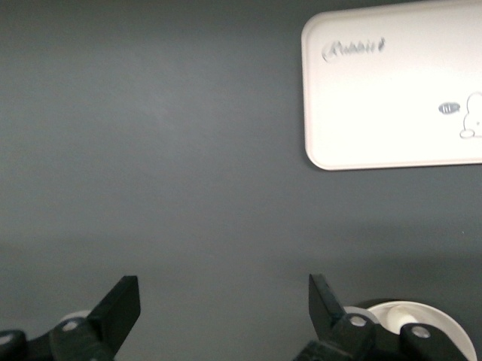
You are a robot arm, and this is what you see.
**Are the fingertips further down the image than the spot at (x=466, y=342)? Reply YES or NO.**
NO.

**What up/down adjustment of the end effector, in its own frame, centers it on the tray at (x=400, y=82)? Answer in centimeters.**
Up: 18.4 cm.

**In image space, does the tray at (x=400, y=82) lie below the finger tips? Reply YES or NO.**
NO.

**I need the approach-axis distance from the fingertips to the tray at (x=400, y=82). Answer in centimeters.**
26.6 cm.

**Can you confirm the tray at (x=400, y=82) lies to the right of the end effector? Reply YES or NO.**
YES.

